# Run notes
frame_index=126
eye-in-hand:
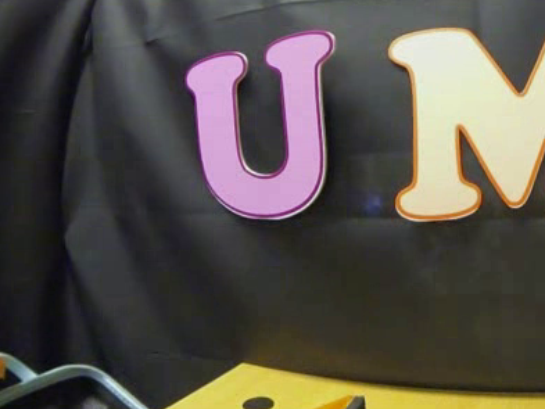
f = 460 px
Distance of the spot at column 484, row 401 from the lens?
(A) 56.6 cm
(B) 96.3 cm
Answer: A
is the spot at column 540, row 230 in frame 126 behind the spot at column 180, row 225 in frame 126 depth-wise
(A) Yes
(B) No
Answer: B
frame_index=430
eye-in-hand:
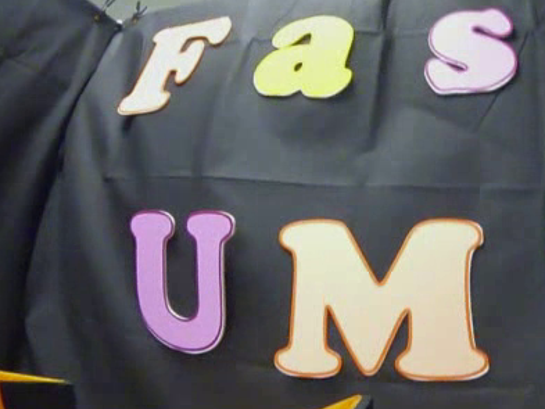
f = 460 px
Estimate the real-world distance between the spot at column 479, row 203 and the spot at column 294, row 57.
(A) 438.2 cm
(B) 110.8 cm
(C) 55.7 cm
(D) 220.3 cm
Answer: C
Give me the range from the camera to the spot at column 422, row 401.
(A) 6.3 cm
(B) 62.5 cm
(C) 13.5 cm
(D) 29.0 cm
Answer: B
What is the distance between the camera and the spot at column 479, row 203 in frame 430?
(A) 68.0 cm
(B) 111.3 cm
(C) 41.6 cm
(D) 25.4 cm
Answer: A
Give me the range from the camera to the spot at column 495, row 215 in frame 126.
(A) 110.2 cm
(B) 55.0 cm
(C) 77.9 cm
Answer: B
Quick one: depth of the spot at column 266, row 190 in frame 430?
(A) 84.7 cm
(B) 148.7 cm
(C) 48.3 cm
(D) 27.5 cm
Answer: A
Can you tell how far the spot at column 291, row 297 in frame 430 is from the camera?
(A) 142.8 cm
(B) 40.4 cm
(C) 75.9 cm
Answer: C
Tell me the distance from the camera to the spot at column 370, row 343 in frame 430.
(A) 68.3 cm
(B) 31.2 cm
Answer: A
